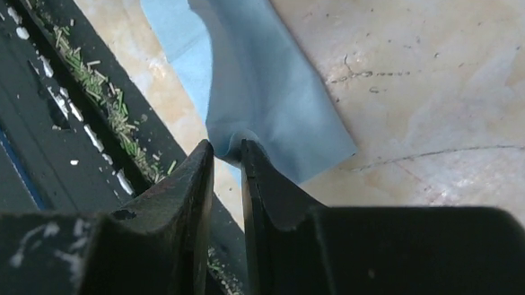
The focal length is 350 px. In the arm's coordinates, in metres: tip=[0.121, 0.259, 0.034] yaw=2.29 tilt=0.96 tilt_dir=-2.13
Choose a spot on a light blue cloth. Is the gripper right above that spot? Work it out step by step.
Light blue cloth: at (250, 82)
Going straight down, the gripper lands at: (228, 146)
Offset right in the image ≈ 0.004 m
Offset up in the image ≈ 0.029 m
Image right, in the arm's axes = (cos(yaw), sin(yaw)) = (cos(2.29), sin(2.29)) = (-0.659, 0.752)
Image up, in the arm's axes = (-sin(yaw), cos(yaw)) = (-0.752, -0.659)
Move = offset right × image right + offset up × image up = 0.004 × (-0.659, 0.752) + 0.029 × (-0.752, -0.659) = (-0.024, -0.016) m
New position = tip + move = (0.121, 0.259) + (-0.024, -0.016) = (0.097, 0.243) m
Length of the move = √((-0.024)² + (-0.016)²) = 0.029 m
Lined up (within 0.02 m)? 0.029 ≥ 0.02, so no
